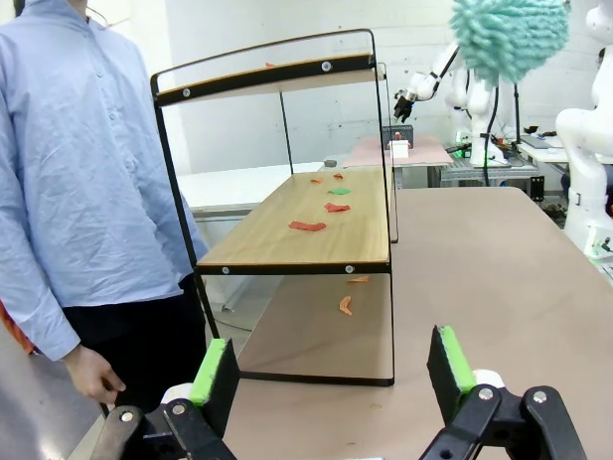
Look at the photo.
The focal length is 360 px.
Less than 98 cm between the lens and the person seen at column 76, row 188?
Yes
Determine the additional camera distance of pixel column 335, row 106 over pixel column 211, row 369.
327.1 cm
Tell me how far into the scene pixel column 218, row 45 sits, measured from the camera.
224.2 cm
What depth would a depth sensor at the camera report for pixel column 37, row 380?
159.9 cm
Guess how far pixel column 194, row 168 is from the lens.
194.9 cm
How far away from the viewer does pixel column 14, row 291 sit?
40.0 cm
